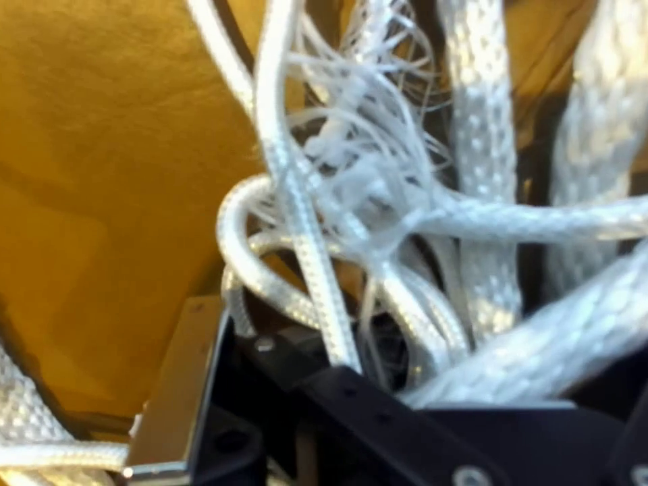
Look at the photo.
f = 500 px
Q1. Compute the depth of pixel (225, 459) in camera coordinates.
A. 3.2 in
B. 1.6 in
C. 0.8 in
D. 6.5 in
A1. A

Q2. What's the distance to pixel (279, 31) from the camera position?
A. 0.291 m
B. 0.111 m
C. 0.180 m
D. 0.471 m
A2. B

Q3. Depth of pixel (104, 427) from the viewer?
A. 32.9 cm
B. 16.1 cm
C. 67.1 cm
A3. B

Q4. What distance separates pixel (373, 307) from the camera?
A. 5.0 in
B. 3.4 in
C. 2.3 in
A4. A

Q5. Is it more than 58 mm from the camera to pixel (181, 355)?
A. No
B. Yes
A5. B

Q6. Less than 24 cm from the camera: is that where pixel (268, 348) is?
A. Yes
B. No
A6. A

